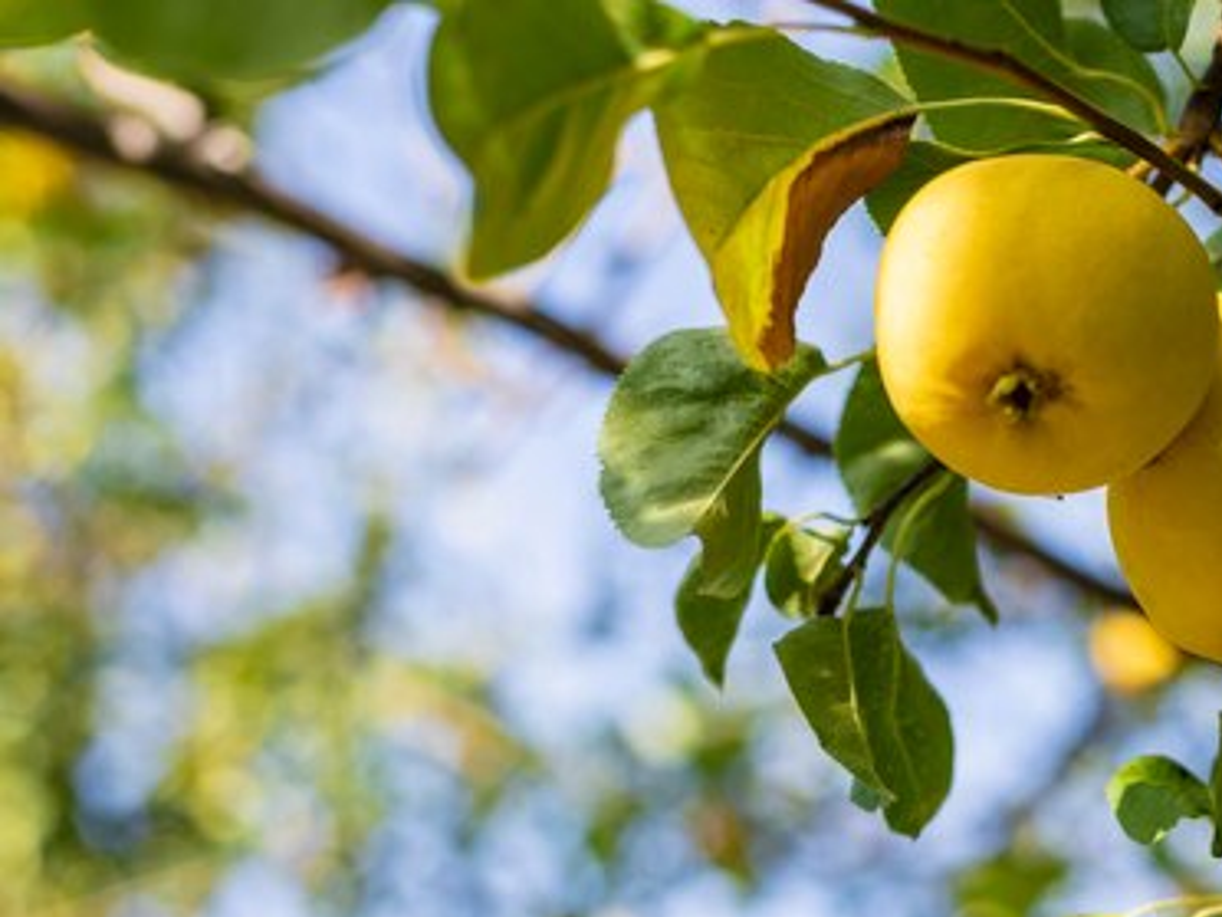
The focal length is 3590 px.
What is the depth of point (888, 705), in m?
0.776
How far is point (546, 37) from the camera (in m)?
0.586
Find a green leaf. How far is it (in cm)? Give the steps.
Position in the image: (770, 169)
Edge pixels: (753, 363), (783, 34)
Span in the image = √((783 - 753)² + (363 - 34)²) = 330 px
Real span ≈ 6.2 cm
Depth = focal length × real span / span in the image = 3590 × 6.2 / 330 = 67.4 cm
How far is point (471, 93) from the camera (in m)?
0.577
